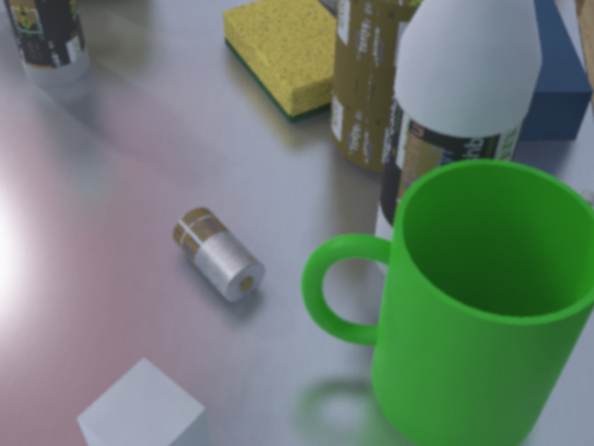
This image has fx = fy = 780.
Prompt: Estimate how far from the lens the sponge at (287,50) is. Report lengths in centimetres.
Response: 51.3

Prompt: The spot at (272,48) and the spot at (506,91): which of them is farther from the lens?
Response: spot at (272,48)

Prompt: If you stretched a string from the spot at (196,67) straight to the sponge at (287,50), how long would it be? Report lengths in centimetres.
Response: 7.2

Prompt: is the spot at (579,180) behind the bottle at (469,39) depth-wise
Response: Yes.

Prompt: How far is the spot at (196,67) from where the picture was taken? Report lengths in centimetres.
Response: 54.5

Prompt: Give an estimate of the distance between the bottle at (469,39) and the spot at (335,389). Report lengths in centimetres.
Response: 17.8

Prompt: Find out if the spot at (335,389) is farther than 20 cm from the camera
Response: Yes.

